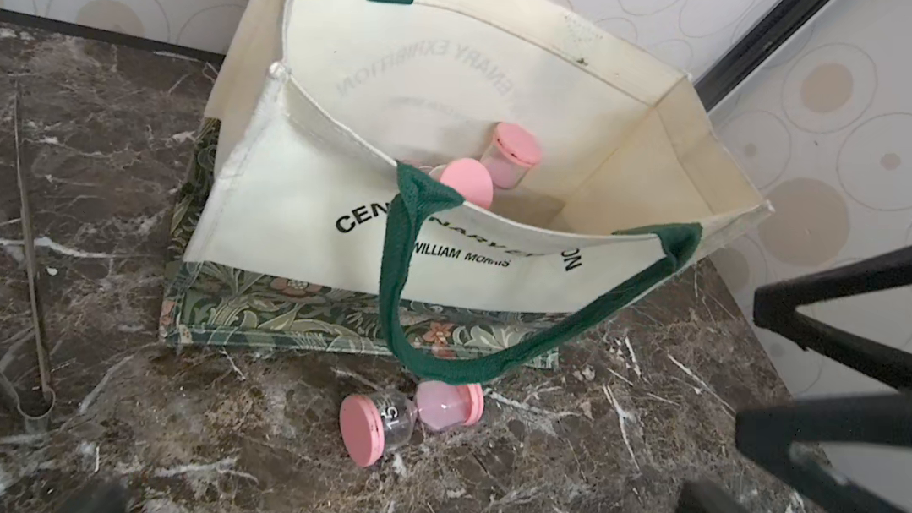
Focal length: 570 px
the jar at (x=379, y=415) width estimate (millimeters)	49
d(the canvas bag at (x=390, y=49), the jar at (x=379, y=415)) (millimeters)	230
